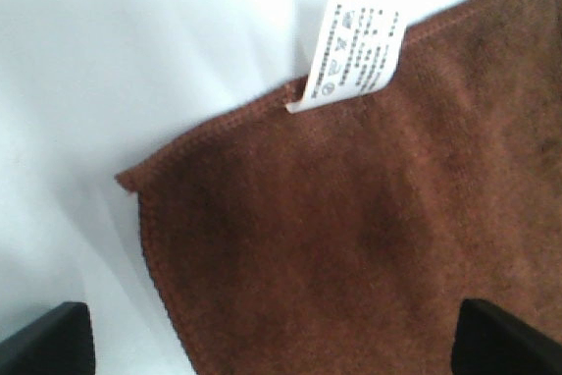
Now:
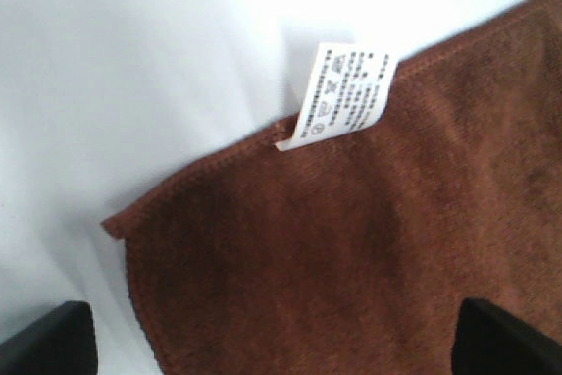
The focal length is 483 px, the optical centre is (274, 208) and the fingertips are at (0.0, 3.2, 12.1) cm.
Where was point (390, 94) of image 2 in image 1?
[401, 58]
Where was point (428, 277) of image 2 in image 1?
[439, 245]
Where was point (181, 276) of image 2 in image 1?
[193, 235]
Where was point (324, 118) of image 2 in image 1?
[334, 77]
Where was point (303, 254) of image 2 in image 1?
[314, 218]
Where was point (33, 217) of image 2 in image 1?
[47, 170]
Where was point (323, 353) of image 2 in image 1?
[333, 319]
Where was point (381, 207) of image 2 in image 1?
[391, 173]
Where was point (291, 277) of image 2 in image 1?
[302, 241]
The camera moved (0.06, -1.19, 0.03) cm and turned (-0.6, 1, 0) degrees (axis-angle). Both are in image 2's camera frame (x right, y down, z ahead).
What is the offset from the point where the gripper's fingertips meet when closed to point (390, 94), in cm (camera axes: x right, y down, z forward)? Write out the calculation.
Same point in image 1: (401, 58)
Lens distortion: small
Without the rotation = (401, 58) rotated by (0.6, -1, 0) degrees = (392, 53)
Disparity in y = 53 - 94 = -41 px
Pixels from centre = 53 - 208 = -155 px
Depth = (focal length · move down - pixels from centre · move ahead) / disparity = (483 · (-1.19) - (-155) · 0.03) / (-41) = (-574.77 - (-4.65)) / (-41) = -570.12 / (-41) = 13.9 cm
Right of the camera = (x - centre x) · depth / focal length = (390 - 274) · 13.9 / 483 = 3.3 cm
Down from the camera = (y - centre y) · depth / focal length = (94 - 208) · 13.9 / 483 = -3.3 cm
From the fingertips = (right, down, depth) - fingertips = (3.3, -3.3, 13.9) - (0.0, 3.2, 12.1) = (3.3, -6.5, 1.8) cm
Would closing now pinch that exact spot? no
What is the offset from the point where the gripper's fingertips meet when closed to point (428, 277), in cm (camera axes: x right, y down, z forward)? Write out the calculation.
Same point in image 1: (439, 245)
Lens distortion: small
Without the rotation = (439, 245) rotated by (0.6, -1, 0) degrees = (430, 240)
Disparity in y = 240 - 277 = -37 px
Pixels from centre = 240 - 208 = 32 px
Depth = (focal length · move down - pixels from centre · move ahead) / disparity = (483 · (-1.19) - 32 · 0.03) / (-37) = (-574.77 - 0.96) / (-37) = -575.73 / (-37) = 15.6 cm
Right of the camera = (x - centre x) · depth / focal length = (428 - 274) · 15.6 / 483 = 5.0 cm
Down from the camera = (y - centre y) · depth / focal length = (277 - 208) · 15.6 / 483 = 2.2 cm
From the fingertips = (right, down, depth) - fingertips = (5.0, 2.2, 15.6) - (0.0, 3.2, 12.1) = (5.0, -1.0, 3.5) cm
Would closing now pinch that exact spot? no
